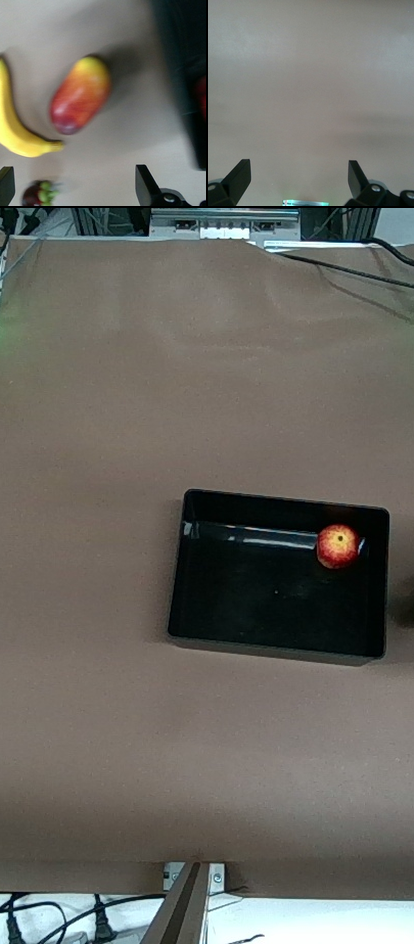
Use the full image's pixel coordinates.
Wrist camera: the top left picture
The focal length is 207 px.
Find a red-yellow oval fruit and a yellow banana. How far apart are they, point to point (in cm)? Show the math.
Red-yellow oval fruit: at (79, 96), depth ≈ 25.8 cm
Yellow banana: at (5, 111), depth ≈ 31.0 cm
Gap in the image plane ≈ 11.7 cm
Depth gap = 31.0 − 25.8 = 5.2 cm
Distance = √(gap in the image plane² + depth gap²) = √(11.7² + 5.2²) = 12.8 cm
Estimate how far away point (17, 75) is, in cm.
30.9
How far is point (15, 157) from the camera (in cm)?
39.6
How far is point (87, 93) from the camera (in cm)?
25.6
